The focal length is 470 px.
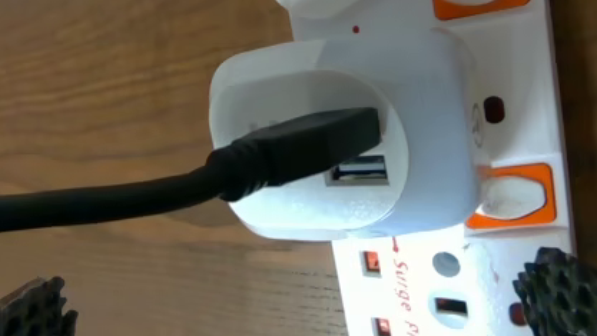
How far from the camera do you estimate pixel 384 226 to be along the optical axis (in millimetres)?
103

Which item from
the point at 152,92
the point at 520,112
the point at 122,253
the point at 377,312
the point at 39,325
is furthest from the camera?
the point at 122,253

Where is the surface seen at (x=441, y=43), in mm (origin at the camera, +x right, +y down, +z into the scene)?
(29, -26, 95)

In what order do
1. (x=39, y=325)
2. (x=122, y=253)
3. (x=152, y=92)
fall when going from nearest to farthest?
(x=39, y=325), (x=152, y=92), (x=122, y=253)

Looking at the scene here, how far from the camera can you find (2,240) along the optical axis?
342mm

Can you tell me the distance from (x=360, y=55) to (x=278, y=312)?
14.2 centimetres

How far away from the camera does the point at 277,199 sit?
0.376 ft

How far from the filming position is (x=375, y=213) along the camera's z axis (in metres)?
0.100

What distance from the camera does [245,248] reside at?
0.207m

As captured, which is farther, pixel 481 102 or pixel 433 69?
pixel 481 102

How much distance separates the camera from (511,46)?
11.1 cm

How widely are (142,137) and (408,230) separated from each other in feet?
0.522

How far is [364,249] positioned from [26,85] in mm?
234

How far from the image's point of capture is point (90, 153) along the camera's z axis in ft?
0.822

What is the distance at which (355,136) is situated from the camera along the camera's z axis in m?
0.085

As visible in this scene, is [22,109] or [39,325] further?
[22,109]

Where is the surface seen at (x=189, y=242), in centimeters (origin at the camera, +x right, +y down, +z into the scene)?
(-5.3, 3.6, 22.6)

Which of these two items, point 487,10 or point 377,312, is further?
point 377,312

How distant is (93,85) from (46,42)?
0.146ft

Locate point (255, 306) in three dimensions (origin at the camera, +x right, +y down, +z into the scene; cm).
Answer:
(-2.0, 6.2, 21.4)

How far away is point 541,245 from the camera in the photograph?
0.122 m

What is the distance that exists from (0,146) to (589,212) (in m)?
0.332
